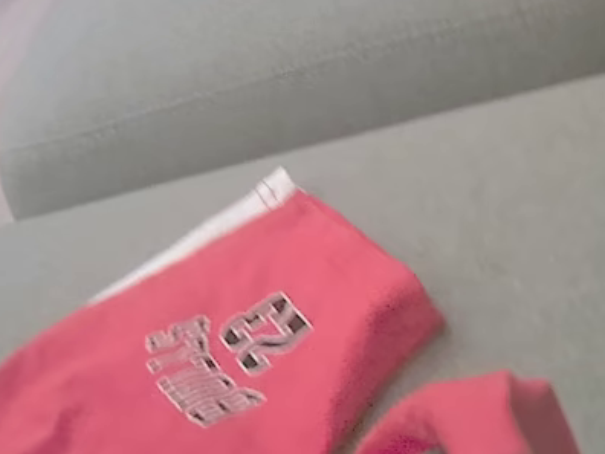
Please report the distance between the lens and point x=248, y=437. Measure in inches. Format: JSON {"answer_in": 10.4}
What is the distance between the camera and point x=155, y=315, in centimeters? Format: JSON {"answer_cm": 33.7}
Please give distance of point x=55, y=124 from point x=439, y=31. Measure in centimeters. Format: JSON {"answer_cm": 30.0}
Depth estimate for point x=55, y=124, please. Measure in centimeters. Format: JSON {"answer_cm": 64.6}
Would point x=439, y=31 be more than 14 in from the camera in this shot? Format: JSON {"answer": true}
